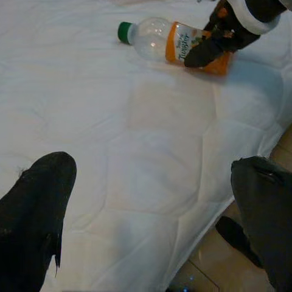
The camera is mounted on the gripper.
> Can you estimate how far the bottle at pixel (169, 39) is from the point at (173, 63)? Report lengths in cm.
4 centimetres
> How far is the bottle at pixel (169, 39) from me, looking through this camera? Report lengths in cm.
35 centimetres
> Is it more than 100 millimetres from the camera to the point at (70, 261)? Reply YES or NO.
YES
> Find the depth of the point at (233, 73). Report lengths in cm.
37 centimetres
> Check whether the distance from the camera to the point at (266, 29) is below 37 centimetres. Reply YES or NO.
YES
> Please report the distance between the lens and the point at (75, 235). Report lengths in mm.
274 millimetres
